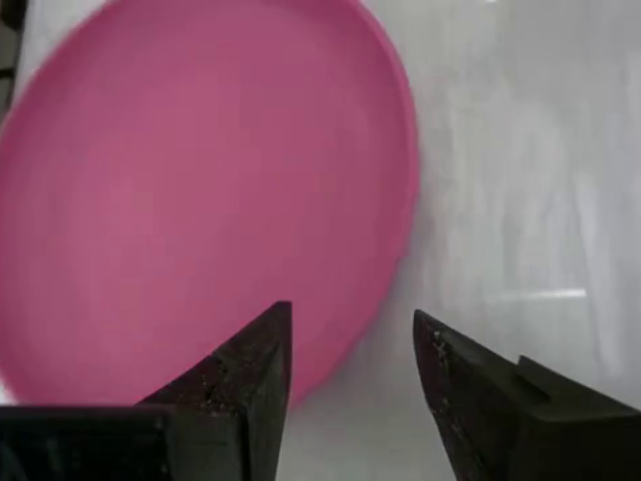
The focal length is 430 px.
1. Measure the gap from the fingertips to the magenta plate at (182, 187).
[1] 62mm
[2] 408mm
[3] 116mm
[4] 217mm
3
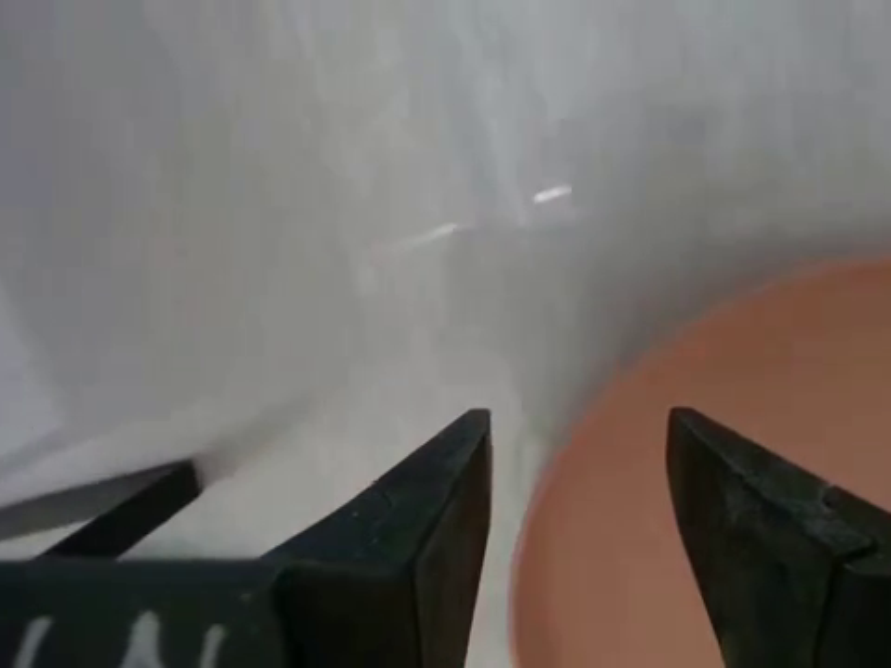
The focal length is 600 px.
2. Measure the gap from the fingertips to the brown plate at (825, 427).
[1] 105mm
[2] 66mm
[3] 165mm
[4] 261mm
2
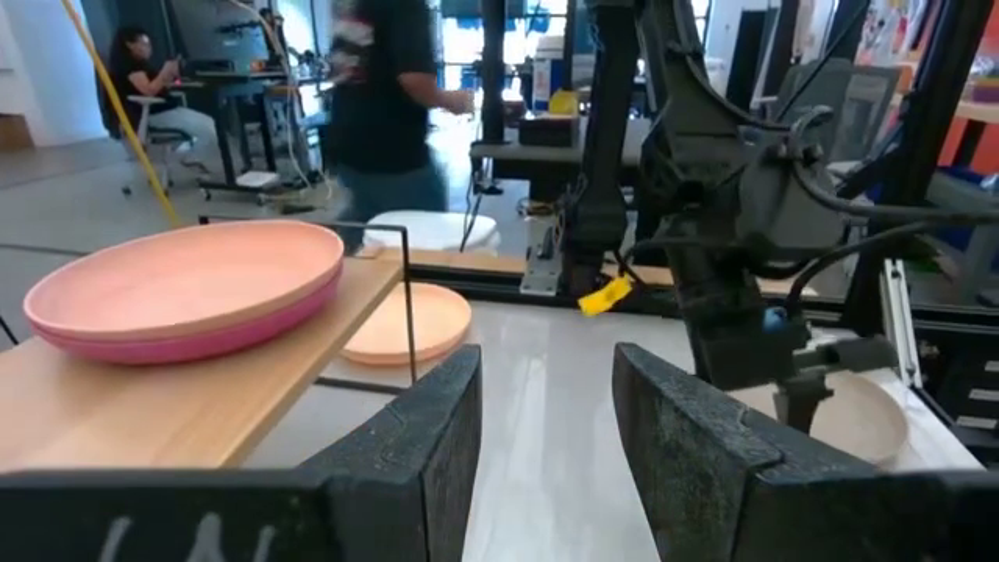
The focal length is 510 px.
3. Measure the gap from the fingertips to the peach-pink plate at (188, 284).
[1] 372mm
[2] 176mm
1
